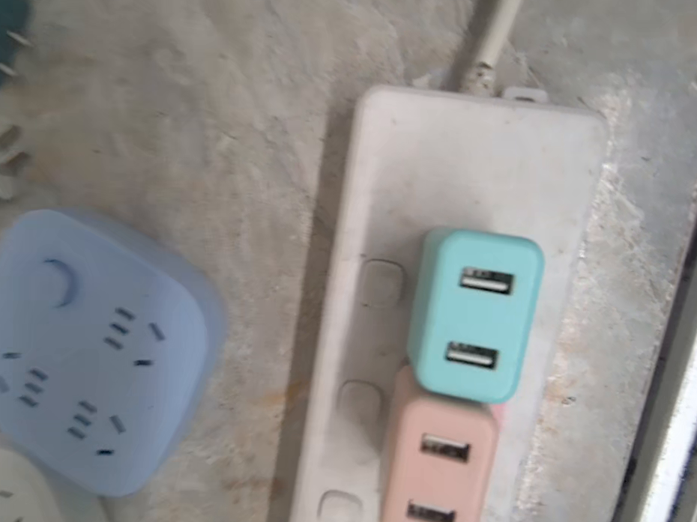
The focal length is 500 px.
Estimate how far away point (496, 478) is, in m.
0.176
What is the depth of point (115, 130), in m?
0.215
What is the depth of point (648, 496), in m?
0.195
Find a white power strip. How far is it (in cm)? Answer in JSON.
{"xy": [460, 164], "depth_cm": 16.2}
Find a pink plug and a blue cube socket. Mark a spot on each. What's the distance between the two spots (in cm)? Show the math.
Pink plug: at (438, 478), depth ≈ 13.4 cm
Blue cube socket: at (95, 350), depth ≈ 20.0 cm
Gap across the image ≈ 11.8 cm
Depth gap = 20.0 − 13.4 = 6.6 cm
Total distance = √(gap across the image² + depth gap²) = √(11.8² + 6.6²) = 13.5 cm
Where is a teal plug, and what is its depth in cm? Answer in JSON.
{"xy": [477, 316], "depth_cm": 12.5}
